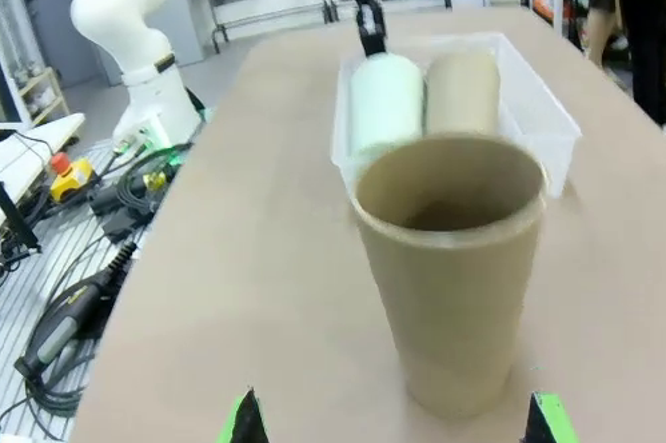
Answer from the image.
How far should the jaws open to grab the tan cup @ (449, 207)?
Answer: 7.2 centimeters
